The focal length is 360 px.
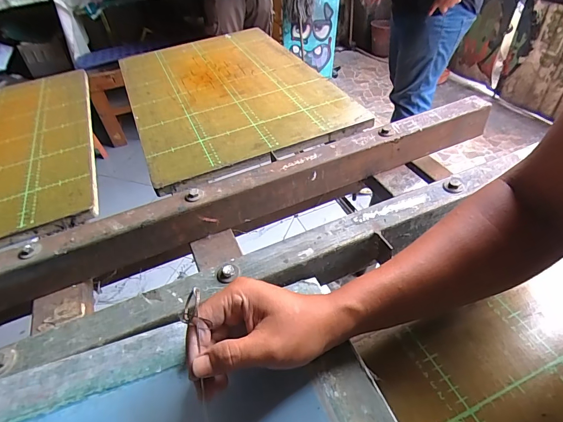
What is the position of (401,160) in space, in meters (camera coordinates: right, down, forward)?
(0.185, -0.078, 0.554)

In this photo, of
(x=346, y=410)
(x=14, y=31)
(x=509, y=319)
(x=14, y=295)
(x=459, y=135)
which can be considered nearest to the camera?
(x=346, y=410)

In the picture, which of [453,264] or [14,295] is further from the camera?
[14,295]

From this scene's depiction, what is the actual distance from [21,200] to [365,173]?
0.527m

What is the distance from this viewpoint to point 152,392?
0.955 ft

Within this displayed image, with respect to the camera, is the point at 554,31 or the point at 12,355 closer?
the point at 12,355

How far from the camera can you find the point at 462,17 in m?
1.425

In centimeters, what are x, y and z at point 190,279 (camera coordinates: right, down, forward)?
(-9.4, 7.0, 36.8)

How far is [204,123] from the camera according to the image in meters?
0.673

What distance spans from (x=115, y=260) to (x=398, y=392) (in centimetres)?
35.6

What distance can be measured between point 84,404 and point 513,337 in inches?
15.03

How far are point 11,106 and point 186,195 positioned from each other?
60.2cm

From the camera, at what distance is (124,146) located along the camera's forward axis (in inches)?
88.12

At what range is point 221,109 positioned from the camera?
70.1 centimetres

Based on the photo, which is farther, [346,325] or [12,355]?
[12,355]

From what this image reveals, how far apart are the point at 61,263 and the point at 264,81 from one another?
0.539m

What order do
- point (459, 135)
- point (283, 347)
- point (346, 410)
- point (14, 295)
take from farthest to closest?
point (459, 135)
point (14, 295)
point (346, 410)
point (283, 347)

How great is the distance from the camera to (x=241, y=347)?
0.822 ft

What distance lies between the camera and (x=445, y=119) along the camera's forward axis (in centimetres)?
54.5

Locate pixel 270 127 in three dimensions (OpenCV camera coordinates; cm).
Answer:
(-2.0, -15.0, 64.5)

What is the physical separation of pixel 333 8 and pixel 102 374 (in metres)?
2.549

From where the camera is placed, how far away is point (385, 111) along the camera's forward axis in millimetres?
2559

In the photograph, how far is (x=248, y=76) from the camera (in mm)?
803
